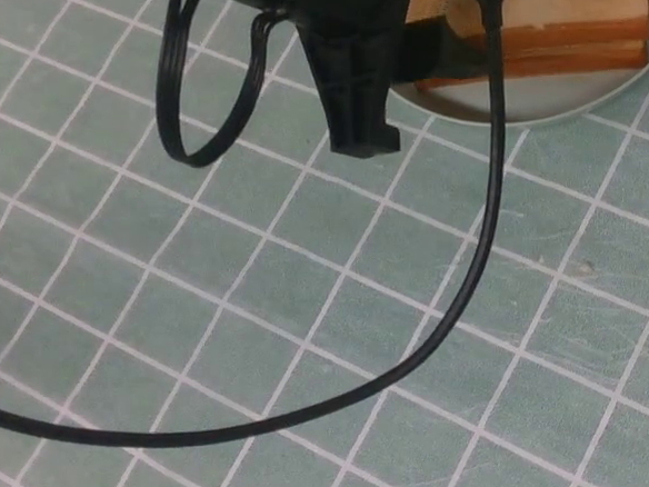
Query: Checking: how far is the point at 195,437 from my camera right now?
Options: 231 mm | 498 mm
Result: 498 mm
Query: Checking: how far is the point at 470,153 from my camera right now?
Options: 998 mm | 504 mm | 1403 mm | 709 mm
Result: 504 mm
Query: Checking: how far is the point at 606,68 from my camera right now?
Options: 481 mm | 704 mm | 1031 mm | 1508 mm
Result: 481 mm
